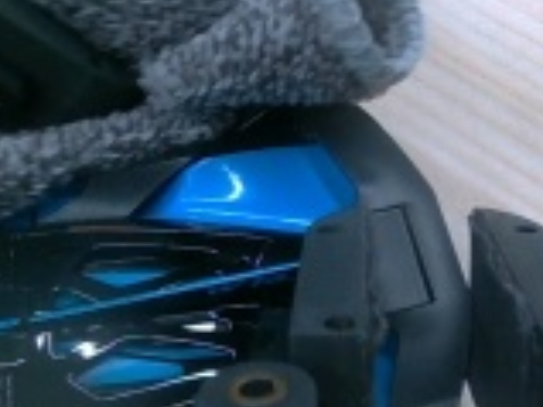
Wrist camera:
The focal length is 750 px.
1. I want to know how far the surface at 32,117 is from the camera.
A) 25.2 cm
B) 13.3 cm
B) 13.3 cm
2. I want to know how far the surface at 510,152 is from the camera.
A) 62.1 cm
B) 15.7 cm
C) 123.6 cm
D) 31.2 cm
B) 15.7 cm
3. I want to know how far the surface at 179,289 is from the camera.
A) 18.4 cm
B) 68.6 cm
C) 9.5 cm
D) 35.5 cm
C) 9.5 cm
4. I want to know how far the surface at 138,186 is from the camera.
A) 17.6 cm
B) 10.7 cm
B) 10.7 cm
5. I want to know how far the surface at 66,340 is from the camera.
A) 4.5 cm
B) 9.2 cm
B) 9.2 cm
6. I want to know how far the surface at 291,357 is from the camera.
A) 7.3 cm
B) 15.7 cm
A) 7.3 cm
